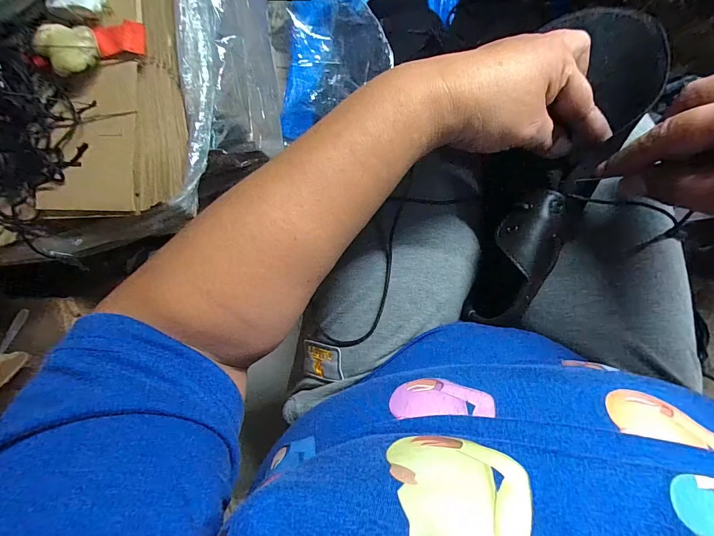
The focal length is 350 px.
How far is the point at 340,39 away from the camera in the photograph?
1.071 ft

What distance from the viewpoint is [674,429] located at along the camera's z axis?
0.522 ft

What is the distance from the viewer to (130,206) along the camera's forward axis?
28.4 cm

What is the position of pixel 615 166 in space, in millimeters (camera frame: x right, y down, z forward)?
(163, -64, 218)

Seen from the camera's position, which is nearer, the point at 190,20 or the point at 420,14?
the point at 190,20

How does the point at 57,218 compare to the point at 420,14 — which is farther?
the point at 420,14

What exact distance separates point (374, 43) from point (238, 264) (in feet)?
0.983

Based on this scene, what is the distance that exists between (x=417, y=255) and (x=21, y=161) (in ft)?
1.060

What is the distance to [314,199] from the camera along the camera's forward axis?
17.2cm

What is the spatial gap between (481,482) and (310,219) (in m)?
0.131

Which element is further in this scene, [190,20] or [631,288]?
[190,20]

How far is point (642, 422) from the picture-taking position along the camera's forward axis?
161mm

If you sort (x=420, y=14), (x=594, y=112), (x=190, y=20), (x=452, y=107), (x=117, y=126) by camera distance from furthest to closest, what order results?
(x=420, y=14), (x=190, y=20), (x=117, y=126), (x=594, y=112), (x=452, y=107)

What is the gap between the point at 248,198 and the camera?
0.171 meters

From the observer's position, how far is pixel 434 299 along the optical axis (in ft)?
0.908

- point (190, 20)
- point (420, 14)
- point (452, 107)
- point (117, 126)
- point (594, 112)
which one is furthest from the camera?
point (420, 14)

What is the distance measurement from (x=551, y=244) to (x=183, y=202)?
30.6cm

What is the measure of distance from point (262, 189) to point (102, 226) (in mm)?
223

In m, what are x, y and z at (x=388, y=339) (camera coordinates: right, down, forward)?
(0.025, 0.056, 0.273)

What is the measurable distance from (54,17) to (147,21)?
0.071m

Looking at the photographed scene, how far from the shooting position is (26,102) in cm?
27.2

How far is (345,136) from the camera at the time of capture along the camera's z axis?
0.175 m

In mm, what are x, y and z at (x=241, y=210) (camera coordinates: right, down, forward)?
(-57, -28, 169)
